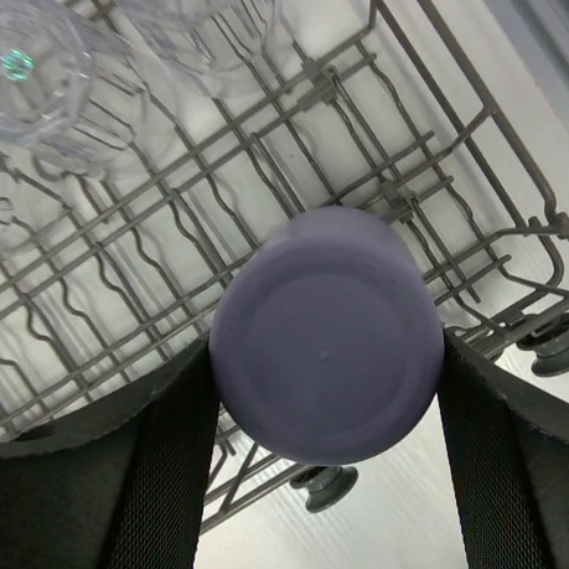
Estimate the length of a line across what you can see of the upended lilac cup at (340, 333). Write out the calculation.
Real span ≈ 5.9 cm
Opposite edges: (220, 390), (428, 292)
Span in pixels = √((428 − 220)² + (390 − 292)²) = 230 px
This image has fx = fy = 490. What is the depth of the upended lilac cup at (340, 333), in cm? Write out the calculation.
Depth = focal length × real span / span in pixels = 490 × 5.9 / 230 = 12.6 cm
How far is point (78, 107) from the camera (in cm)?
21.2
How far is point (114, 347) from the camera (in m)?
0.304
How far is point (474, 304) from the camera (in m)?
0.285
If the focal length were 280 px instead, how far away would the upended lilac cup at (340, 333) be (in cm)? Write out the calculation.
Depth = focal length × real span / span in pixels = 280 × 5.9 / 230 = 7.2 cm
